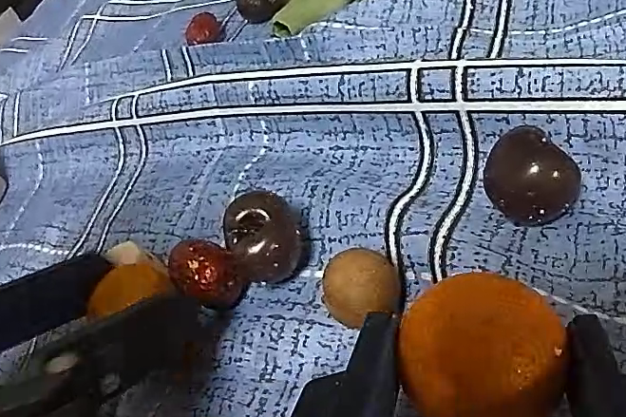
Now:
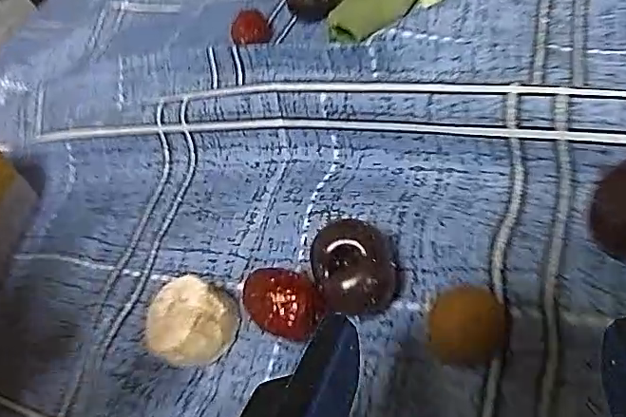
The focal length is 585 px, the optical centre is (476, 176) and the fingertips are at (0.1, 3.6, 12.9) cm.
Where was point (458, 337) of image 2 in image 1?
[353, 299]
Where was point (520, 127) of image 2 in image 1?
[422, 101]
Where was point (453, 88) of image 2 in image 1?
[362, 68]
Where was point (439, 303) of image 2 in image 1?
[334, 266]
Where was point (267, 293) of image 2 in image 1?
[185, 262]
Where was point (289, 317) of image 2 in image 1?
[202, 282]
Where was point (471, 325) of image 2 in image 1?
[365, 287]
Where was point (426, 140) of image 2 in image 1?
[342, 119]
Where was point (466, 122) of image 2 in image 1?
[374, 98]
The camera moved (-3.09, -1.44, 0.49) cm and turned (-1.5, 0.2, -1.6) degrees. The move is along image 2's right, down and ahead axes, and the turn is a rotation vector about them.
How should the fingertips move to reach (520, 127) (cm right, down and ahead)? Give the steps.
Match in image 1: (422, 101)
Lens distortion: small
Corrected for the turn = (422, 101) rotated by (1.5, -0.2, 1.6) degrees = (422, 84)
Parallax in x = 422 − 520 = -98 px
Pixels from centre = 422 − 476 = -54 px
Depth = (focal length × move right − pixels from centre × move ahead) / parallax = (585 × (-3.09) − (-54) × 0.49) / (-98) = (-1807.65 − (-26.46)) / (-98) = -1781.19 / (-98) = 18.2 cm
Right of the camera = (x − centre x) × depth / focal length = (520 − 476) × 18.2 / 585 = 1.4 cm
Down from the camera = (y − centre y) × depth / focal length = (127 − 176) × 18.2 / 585 = -1.5 cm
From the fingertips = (right, down, depth) − fingertips = (1.4, -1.5, 18.2) − (0.1, 3.6, 12.9) = (1.3, -5.1, 5.3) cm
Would the fingertips close on that exact spot? no
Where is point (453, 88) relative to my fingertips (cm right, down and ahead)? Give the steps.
Match in image 1: (362, 68)
Lens distortion: small
Corrected for the turn = (362, 68) rotated by (1.5, -0.2, 1.6) degrees = (363, 49)
Parallax in x = 363 − 453 = -90 px
Pixels from centre = 363 − 476 = -113 px
Depth = (focal length × move right − pixels from centre × move ahead) / parallax = (585 × (-3.09) − (-113) × 0.49) / (-90) = (-1807.65 − (-55.37)) / (-90) = -1752.28 / (-90) = 19.5 cm
Right of the camera = (x − centre x) × depth / focal length = (453 − 476) × 19.5 / 585 = -0.8 cm
Down from the camera = (y − centre y) × depth / focal length = (88 − 176) × 19.5 / 585 = -2.9 cm
From the fingertips = (right, down, depth) − fingertips = (-0.8, -2.9, 19.5) − (0.1, 3.6, 12.9) = (-0.9, -6.5, 6.6) cm
Would the fingertips close on that exact spot? no
